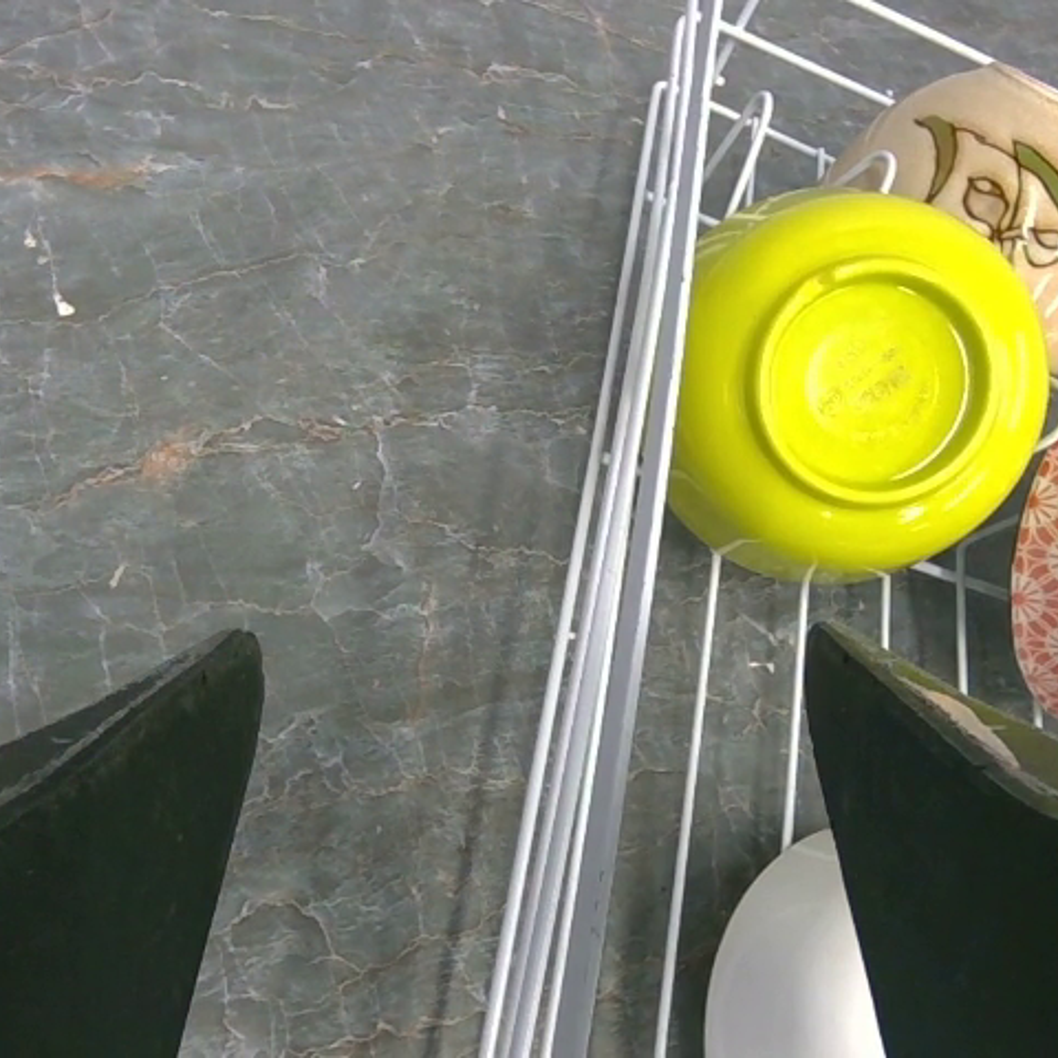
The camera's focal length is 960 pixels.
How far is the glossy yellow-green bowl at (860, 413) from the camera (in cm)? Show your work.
Physical size ~ 9.5 cm
Opposite edges: (842, 580), (886, 197)
Apparent size = sqrt((886 - 842)**2 + (580 - 197)**2) = 386 px
Depth = focal length * physical size / apparent size = 960 * 9.5 / 386 = 23.6 cm
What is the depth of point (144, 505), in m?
0.26
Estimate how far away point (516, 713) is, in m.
0.27
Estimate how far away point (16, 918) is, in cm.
8.0
